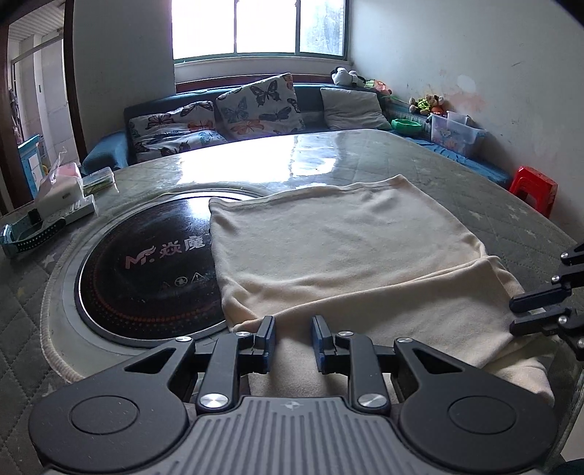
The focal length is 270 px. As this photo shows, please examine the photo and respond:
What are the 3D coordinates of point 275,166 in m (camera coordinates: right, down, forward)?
(-0.030, -0.151, 0.438)

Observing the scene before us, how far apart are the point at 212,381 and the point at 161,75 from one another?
221.3 cm

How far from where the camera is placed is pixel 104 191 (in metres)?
0.386

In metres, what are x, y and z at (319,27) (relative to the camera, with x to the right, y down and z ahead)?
(0.315, -2.675, 2.334)

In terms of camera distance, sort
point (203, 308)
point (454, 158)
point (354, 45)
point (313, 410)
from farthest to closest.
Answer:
point (354, 45) > point (454, 158) > point (203, 308) > point (313, 410)

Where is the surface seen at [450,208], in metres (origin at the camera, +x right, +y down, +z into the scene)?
(0.232, -0.071, 0.347)

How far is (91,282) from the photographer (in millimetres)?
220

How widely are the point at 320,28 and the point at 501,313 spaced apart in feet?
11.425

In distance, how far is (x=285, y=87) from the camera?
70.86 inches

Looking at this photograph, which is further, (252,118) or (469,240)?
(252,118)

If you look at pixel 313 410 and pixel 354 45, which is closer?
pixel 313 410

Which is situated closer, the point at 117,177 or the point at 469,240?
the point at 469,240

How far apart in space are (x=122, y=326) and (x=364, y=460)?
210 millimetres

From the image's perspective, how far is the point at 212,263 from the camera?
0.817 feet

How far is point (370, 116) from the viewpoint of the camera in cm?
210.2

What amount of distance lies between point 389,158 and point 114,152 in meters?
1.291

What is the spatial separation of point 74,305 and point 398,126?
2.370 meters

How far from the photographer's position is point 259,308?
7.91 inches

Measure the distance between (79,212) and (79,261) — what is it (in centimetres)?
11.8

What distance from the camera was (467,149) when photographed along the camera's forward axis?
5.354ft

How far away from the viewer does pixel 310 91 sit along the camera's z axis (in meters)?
1.986

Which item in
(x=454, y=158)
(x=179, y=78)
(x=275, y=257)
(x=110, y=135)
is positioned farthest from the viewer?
(x=179, y=78)

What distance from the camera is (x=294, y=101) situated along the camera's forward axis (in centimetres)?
187.2
